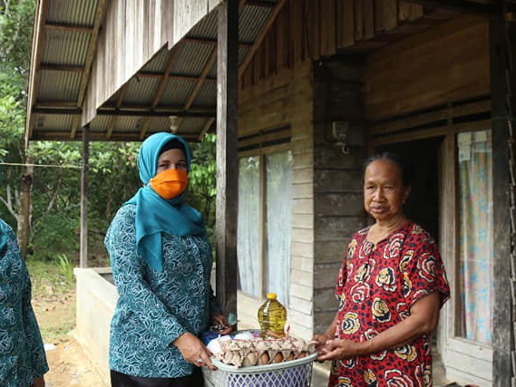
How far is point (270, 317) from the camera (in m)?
2.611
